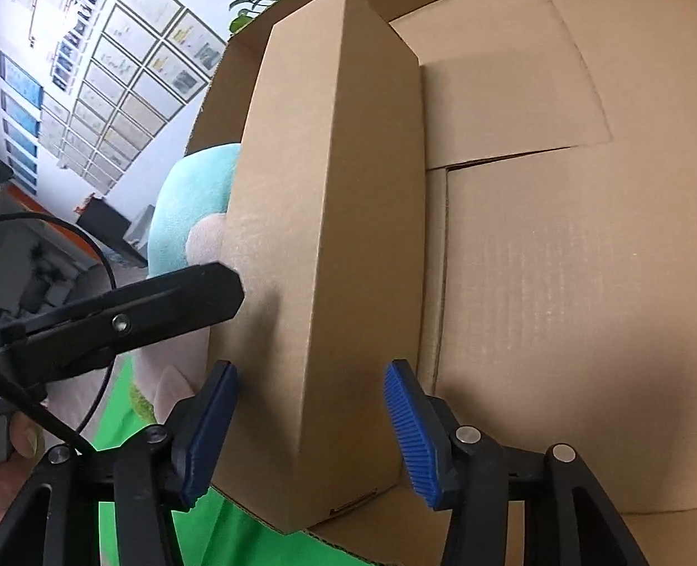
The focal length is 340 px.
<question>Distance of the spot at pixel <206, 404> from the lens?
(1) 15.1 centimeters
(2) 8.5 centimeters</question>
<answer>(2) 8.5 centimeters</answer>
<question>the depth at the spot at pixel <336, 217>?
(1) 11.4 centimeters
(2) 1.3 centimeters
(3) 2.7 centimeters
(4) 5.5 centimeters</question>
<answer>(1) 11.4 centimeters</answer>
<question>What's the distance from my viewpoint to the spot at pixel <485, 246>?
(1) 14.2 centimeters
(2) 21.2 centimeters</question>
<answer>(1) 14.2 centimeters</answer>
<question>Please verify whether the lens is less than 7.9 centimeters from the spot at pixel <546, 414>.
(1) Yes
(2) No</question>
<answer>(2) No</answer>
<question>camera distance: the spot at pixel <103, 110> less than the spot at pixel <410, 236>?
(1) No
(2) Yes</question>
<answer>(1) No</answer>
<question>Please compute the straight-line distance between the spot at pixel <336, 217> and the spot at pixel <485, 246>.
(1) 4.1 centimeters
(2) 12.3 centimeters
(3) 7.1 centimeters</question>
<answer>(3) 7.1 centimeters</answer>
